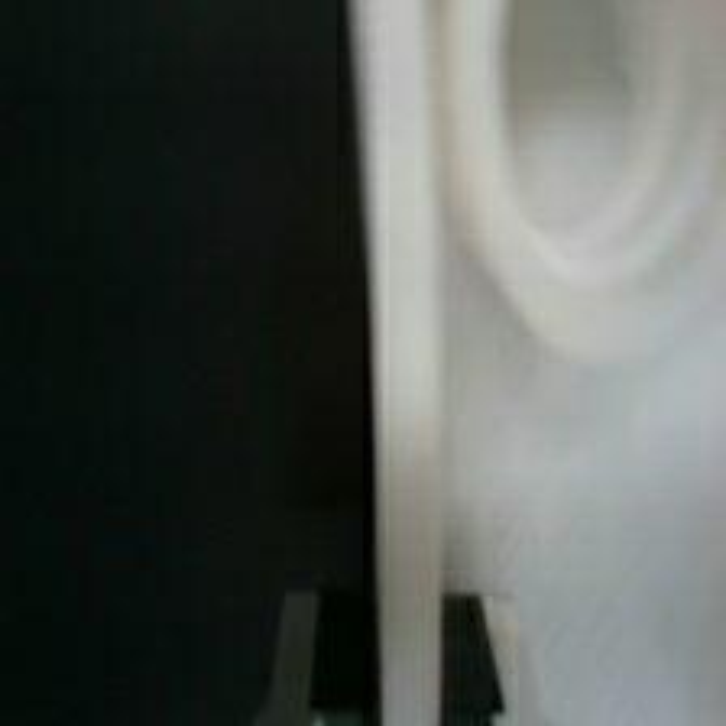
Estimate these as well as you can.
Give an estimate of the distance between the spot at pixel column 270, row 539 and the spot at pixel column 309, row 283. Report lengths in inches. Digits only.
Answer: 1.3
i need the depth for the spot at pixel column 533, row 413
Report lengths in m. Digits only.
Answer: 0.088
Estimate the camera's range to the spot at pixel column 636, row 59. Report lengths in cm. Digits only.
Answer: 7.9
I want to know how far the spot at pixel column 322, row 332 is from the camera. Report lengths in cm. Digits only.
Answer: 10.1
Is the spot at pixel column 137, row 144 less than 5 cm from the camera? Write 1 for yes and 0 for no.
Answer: 0
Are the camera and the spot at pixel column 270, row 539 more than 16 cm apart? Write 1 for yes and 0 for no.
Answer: 0
